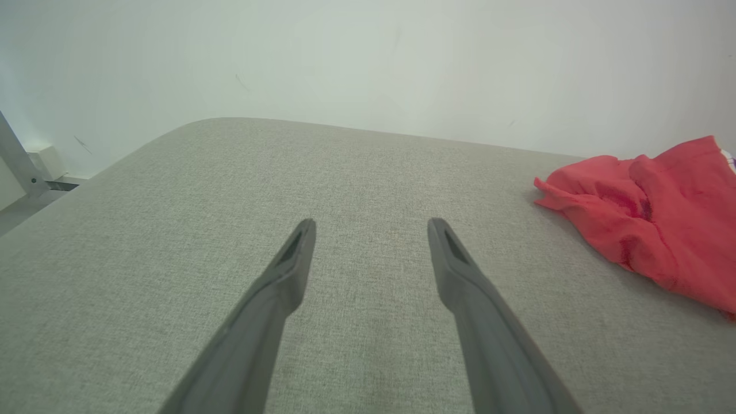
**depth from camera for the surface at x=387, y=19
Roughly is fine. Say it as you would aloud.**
Fifty centimetres.

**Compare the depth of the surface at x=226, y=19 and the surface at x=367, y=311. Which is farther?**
The surface at x=226, y=19.

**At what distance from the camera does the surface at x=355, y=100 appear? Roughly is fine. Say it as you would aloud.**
Fifty-eight centimetres.

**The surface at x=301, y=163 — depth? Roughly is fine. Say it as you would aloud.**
Thirty-two centimetres.

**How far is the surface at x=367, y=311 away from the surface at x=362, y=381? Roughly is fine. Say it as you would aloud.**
Four centimetres.

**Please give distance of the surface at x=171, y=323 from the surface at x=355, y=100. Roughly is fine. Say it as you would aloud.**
Fifty-three centimetres.

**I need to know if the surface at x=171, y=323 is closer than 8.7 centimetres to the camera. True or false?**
False.

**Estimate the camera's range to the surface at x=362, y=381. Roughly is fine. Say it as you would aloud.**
Sixteen centimetres.

